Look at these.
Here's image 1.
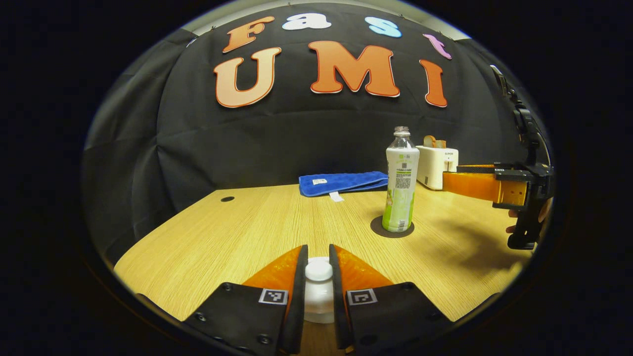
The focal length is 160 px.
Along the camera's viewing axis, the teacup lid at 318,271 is 9.6 cm out.
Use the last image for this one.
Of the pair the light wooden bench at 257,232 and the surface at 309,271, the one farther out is the light wooden bench at 257,232.
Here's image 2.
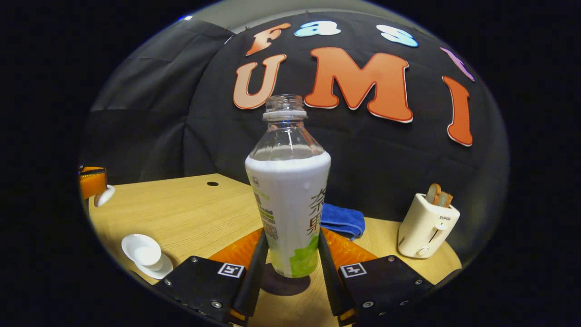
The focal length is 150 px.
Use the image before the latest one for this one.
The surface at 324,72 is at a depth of 48.8 cm.
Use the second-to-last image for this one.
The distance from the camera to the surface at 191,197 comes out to 59.3 cm.
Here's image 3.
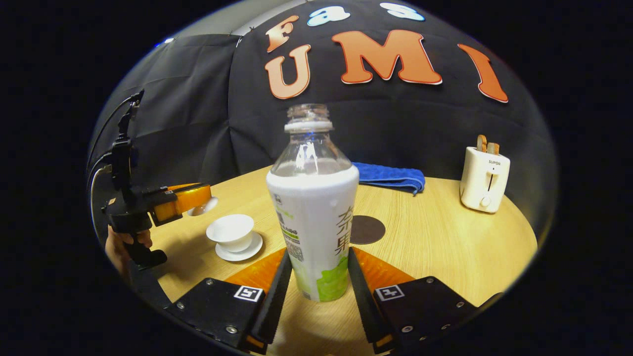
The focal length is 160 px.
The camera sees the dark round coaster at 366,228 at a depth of 27.0 cm.
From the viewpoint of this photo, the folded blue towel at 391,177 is 44.2 cm away.
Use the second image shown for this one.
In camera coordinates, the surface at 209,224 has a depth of 26.9 cm.
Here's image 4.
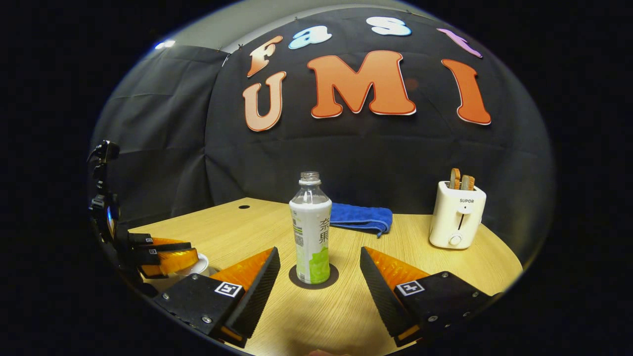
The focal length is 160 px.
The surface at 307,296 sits 20.4 cm from the camera.
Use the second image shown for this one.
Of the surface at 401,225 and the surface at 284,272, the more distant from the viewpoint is the surface at 401,225.
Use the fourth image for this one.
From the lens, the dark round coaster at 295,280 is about 24.2 cm away.
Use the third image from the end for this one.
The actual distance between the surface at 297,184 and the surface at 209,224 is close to 29.5 cm.
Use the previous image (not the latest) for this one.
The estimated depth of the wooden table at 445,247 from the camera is 17.7 cm.
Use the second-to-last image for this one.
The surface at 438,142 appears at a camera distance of 41.0 cm.
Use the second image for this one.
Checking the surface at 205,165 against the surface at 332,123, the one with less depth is the surface at 332,123.
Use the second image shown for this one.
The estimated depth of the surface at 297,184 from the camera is 8.5 cm.
